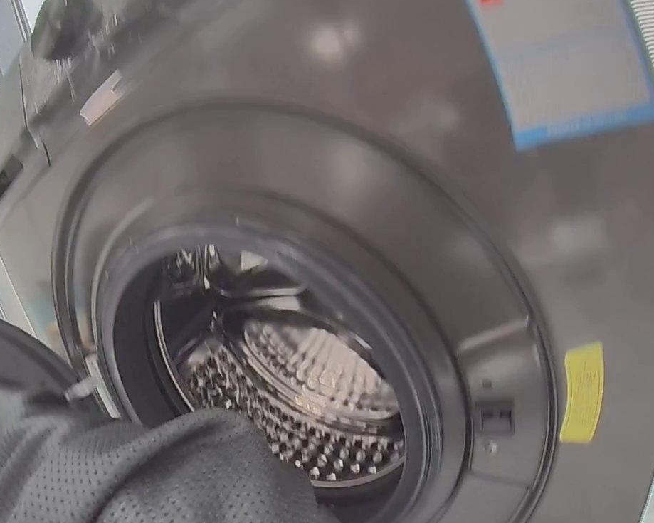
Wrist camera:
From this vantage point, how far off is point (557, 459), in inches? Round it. Approximately 7 in.
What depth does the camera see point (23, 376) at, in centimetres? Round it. 28 cm, roughly.
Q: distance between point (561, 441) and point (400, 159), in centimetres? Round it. The distance is about 17 cm.
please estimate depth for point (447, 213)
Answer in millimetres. I'd say 177 mm.
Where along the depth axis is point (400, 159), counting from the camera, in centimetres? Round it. Point (400, 159) sits about 18 cm away.
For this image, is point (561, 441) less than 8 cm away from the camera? no
